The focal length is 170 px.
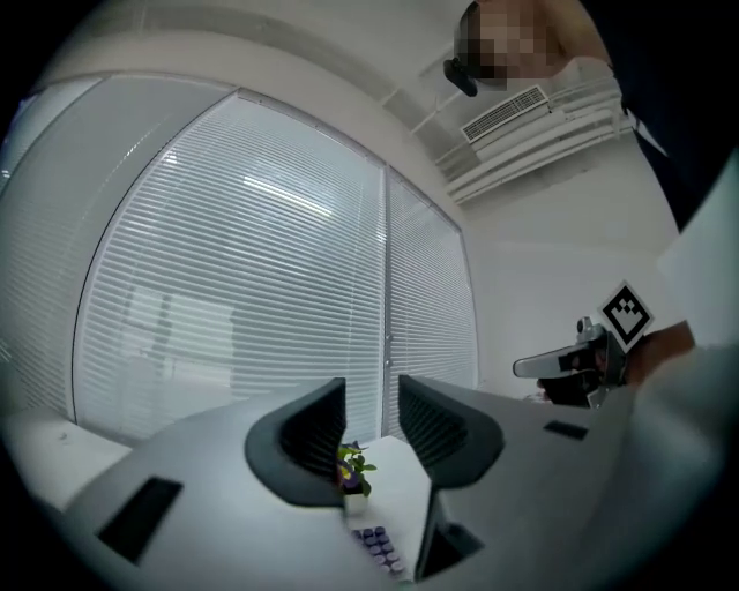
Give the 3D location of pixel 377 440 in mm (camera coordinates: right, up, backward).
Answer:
(24, -557, -559)

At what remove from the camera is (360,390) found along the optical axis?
595 mm

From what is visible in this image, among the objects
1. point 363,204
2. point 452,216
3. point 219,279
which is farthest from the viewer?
point 452,216

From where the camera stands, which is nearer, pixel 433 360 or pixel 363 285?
pixel 363 285

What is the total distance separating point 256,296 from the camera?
44.5 centimetres

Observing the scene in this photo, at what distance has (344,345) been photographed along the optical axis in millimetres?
595

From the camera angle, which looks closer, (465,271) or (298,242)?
(298,242)

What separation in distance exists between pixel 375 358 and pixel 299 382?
30.7cm

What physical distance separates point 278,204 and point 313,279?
29.8 cm

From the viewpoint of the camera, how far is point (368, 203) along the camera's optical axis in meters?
0.823

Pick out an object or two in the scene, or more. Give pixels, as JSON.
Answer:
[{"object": "small potted plant", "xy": [352, 472]}]

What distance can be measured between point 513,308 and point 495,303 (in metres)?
0.167

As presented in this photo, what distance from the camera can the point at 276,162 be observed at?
538 millimetres

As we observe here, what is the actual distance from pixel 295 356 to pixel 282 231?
404 mm

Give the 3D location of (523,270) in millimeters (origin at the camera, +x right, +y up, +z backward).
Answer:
(1383, 234, -1270)

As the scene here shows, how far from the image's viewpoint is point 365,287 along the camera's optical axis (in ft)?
2.310

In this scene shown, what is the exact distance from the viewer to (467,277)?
143.4cm

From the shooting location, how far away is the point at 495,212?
1.536 meters
